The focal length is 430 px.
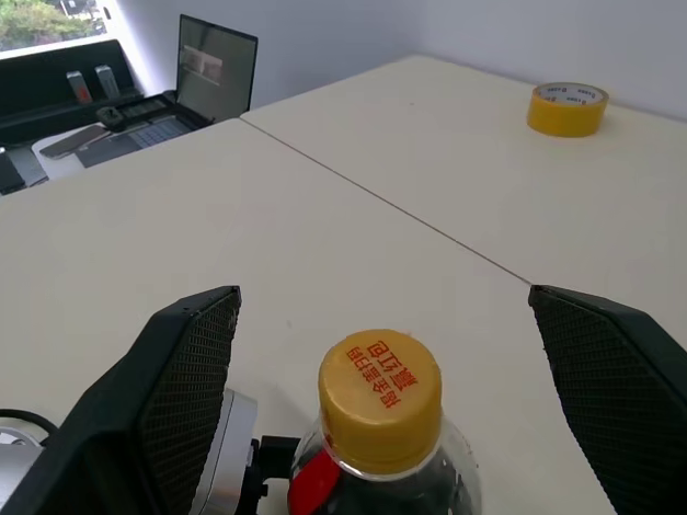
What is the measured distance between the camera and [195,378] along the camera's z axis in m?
0.074

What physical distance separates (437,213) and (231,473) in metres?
0.315

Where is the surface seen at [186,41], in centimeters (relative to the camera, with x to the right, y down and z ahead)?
(-32.1, -44.4, 87.0)

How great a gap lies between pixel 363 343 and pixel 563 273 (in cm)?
27.6

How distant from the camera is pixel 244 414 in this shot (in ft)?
0.486

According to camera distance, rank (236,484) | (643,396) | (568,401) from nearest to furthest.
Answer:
(643,396) < (568,401) < (236,484)

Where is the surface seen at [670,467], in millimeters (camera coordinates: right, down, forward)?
(47, 30, 61)

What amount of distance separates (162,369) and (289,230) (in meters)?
0.337

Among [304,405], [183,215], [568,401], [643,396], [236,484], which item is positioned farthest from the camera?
[183,215]

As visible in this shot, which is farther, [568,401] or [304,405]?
[304,405]

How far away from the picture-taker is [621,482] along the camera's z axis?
0.071m

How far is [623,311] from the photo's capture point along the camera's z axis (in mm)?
76

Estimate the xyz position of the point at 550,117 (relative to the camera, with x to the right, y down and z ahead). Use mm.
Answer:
(231, -156, 476)

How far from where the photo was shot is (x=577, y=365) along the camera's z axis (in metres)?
0.084

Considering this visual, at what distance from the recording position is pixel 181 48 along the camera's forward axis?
2.893ft

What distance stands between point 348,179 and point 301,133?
0.131 metres

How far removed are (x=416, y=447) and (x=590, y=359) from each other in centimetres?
4.3

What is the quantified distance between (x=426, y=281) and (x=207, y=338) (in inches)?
10.77

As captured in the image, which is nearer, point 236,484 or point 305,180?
point 236,484

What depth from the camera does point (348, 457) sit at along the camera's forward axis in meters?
0.101

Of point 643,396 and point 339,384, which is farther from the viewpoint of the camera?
point 339,384

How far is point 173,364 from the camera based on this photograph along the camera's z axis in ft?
0.216

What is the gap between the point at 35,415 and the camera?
0.262 meters
